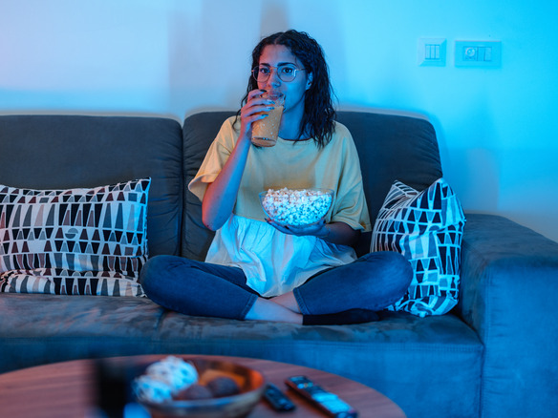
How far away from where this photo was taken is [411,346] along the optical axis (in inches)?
59.1

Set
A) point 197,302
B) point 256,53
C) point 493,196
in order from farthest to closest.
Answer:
1. point 493,196
2. point 256,53
3. point 197,302

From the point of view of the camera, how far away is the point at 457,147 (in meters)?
2.44

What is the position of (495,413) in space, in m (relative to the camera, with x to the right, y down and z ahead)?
(0.50, 0.48, 1.53)

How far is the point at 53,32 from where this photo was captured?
7.70ft

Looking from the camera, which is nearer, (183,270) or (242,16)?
(183,270)

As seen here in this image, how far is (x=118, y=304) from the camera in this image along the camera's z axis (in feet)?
5.63

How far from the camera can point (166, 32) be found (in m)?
2.36

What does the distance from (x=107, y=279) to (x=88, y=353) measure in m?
0.44

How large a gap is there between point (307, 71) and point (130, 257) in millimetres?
789

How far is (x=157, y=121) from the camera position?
2.22m

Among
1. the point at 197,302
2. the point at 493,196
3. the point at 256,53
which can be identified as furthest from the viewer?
the point at 493,196

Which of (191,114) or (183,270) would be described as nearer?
(183,270)

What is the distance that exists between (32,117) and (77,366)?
1306mm

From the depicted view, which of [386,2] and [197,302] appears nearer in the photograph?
[197,302]

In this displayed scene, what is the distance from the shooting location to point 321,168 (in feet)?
6.47

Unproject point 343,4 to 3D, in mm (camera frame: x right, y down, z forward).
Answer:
(235, -748, 2378)

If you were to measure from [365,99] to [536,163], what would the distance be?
68cm

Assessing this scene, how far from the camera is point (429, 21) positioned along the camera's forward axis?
2.39m

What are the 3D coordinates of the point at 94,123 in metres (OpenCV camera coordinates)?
(-0.62, -0.29, 2.15)

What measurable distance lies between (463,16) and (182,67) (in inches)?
41.0

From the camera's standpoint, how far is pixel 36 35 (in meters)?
2.34

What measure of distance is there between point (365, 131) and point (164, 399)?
1.54 meters
